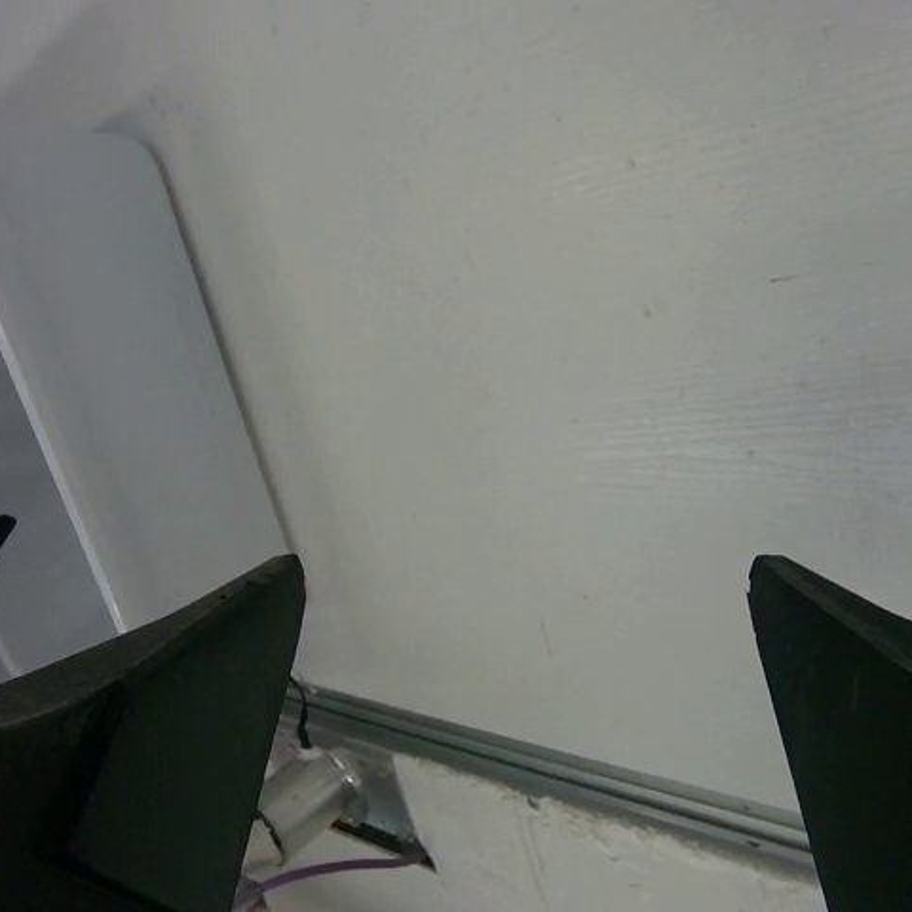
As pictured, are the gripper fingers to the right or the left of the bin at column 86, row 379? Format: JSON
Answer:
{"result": "right"}
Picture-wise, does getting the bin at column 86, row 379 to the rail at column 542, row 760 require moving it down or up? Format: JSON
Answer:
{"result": "down"}
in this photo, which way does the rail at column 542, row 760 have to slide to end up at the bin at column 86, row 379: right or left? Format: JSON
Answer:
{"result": "left"}
